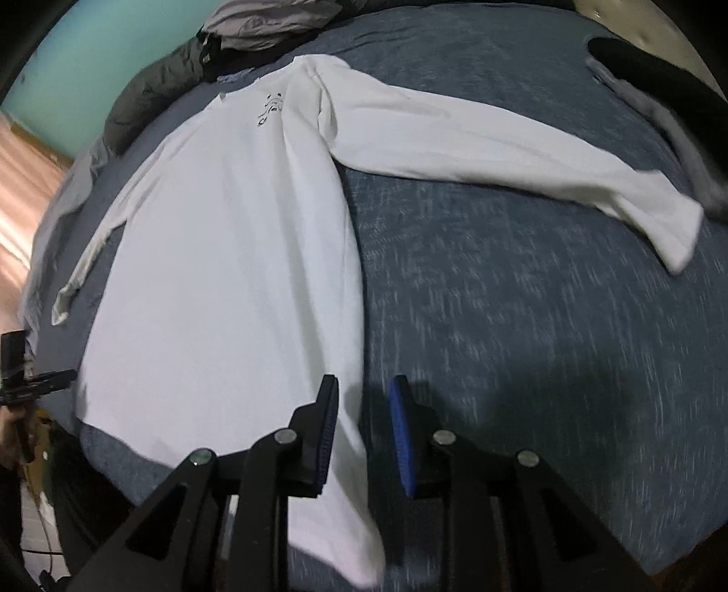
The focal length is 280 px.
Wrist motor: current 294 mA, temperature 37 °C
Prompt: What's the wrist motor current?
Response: 294 mA

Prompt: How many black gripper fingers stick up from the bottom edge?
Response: There are two black gripper fingers at the bottom edge.

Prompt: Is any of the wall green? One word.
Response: Yes

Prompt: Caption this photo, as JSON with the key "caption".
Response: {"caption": "A white long-sleeved shirt spread out on a dark blue-grey bed"}

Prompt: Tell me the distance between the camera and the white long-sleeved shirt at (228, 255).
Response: 8.7 inches

